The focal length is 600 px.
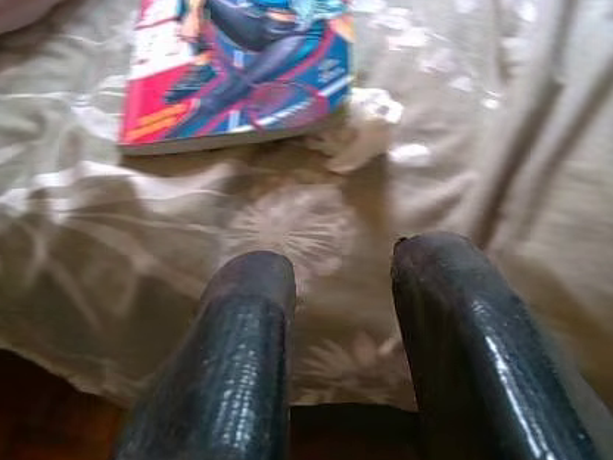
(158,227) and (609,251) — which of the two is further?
(158,227)

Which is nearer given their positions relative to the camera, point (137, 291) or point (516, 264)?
point (516, 264)

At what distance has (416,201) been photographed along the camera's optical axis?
0.357 m

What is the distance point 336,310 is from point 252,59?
0.576 ft

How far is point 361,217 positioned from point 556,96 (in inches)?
6.00

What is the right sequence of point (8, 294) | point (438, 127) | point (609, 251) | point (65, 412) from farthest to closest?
1. point (65, 412)
2. point (8, 294)
3. point (438, 127)
4. point (609, 251)

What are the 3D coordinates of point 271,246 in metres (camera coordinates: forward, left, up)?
(0.370, 0.022, -0.011)

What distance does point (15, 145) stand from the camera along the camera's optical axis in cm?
41.4

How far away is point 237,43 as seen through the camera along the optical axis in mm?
405

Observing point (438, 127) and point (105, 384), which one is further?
point (105, 384)

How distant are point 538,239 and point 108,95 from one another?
0.301 meters

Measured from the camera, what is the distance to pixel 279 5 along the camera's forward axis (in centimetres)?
41.7

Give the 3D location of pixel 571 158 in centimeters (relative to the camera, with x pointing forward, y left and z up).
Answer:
(35.7, -16.4, 4.4)

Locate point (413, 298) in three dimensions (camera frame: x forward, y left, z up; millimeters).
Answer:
(90, -16, -11)

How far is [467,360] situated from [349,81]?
320 millimetres

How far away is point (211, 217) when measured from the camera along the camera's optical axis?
0.374 meters

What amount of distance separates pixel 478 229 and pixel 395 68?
0.126 metres

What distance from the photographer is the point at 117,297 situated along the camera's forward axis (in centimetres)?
40.0

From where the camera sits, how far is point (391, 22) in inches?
16.31

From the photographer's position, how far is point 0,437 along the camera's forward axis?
0.861m

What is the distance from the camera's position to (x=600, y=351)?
0.332 meters

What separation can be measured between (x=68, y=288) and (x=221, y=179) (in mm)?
133

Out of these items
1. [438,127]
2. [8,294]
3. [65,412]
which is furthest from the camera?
[65,412]
